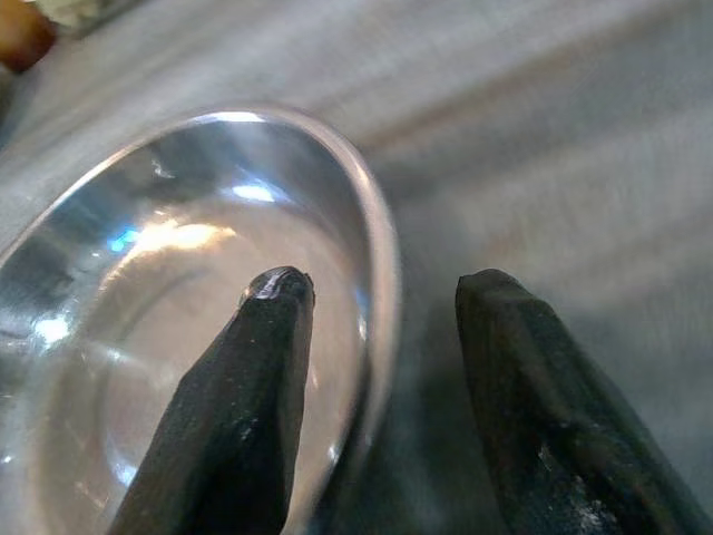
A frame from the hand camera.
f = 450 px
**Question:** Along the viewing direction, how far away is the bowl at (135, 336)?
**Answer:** About 6.9 inches from the camera.

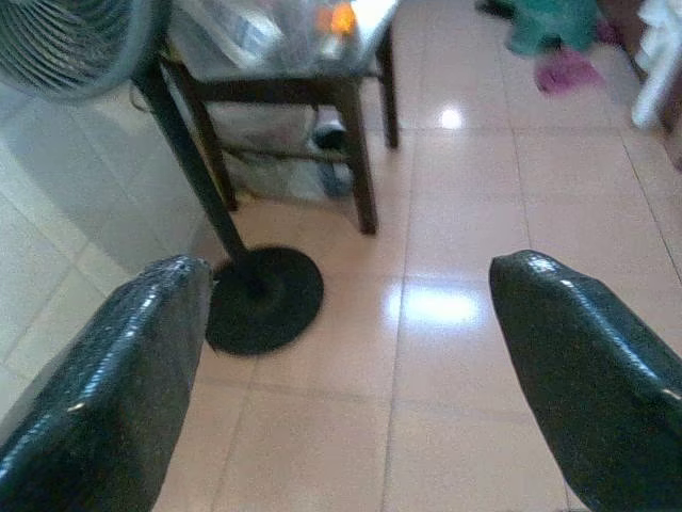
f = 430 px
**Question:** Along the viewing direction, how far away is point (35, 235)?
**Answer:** About 27.1 inches from the camera.

